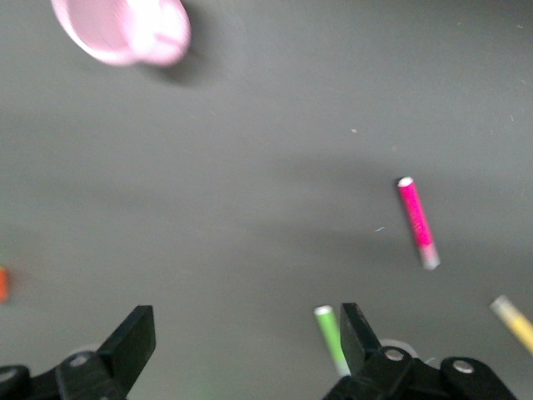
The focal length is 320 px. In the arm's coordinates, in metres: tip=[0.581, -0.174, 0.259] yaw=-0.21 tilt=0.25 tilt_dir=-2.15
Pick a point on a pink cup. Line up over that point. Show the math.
Pink cup: pixel (122, 32)
Going straight down, the gripper lands at: (279, 186)
Gap right in the image ~ -0.172 m
Gap up in the image ~ 0.183 m
Image right, in the arm's axes = (cos(yaw), sin(yaw)) = (cos(-0.21), sin(-0.21)) = (0.978, -0.208)
Image up, in the arm's axes = (-sin(yaw), cos(yaw)) = (0.208, 0.978)
Move = gap right * image right + gap up * image up = -0.172 * (0.978, -0.208) + 0.183 * (0.208, 0.978) = (-0.130, 0.215) m
Target = tip + move = (0.581, -0.174) + (-0.130, 0.215) = (0.451, 0.041) m
Distance to move = sqrt((-0.130)**2 + 0.215**2) = 0.251 m
Already lined up (within 0.02 m)? 0.251 >= 0.02, so no
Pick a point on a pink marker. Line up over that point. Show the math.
Pink marker: pixel (405, 185)
Going straight down, the gripper lands at: (279, 186)
Gap right in the image ~ 0.158 m
Gap up in the image ~ 0.003 m
Image right, in the arm's axes = (cos(yaw), sin(yaw)) = (cos(-0.21), sin(-0.21)) = (0.978, -0.208)
Image up, in the arm's axes = (-sin(yaw), cos(yaw)) = (0.208, 0.978)
Move = gap right * image right + gap up * image up = 0.158 * (0.978, -0.208) + 0.003 * (0.208, 0.978) = (0.155, -0.030) m
Target = tip + move = (0.581, -0.174) + (0.155, -0.030) = (0.736, -0.204) m
Distance to move = sqrt(0.155**2 + (-0.030)**2) = 0.158 m
Already lined up (within 0.02 m)? 0.158 >= 0.02, so no
